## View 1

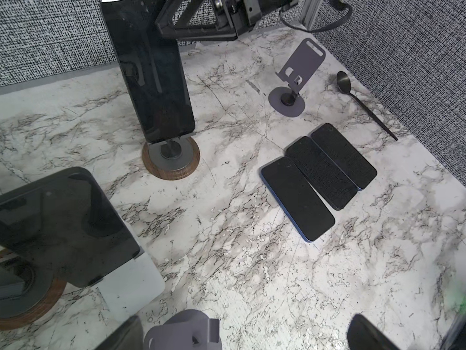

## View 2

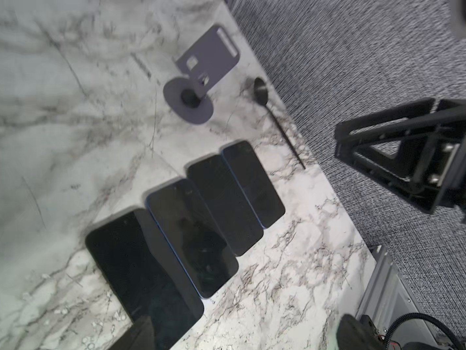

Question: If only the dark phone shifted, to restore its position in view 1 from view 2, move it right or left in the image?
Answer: right

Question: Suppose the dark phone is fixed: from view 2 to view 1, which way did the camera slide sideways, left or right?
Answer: left

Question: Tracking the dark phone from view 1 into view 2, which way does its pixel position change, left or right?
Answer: left

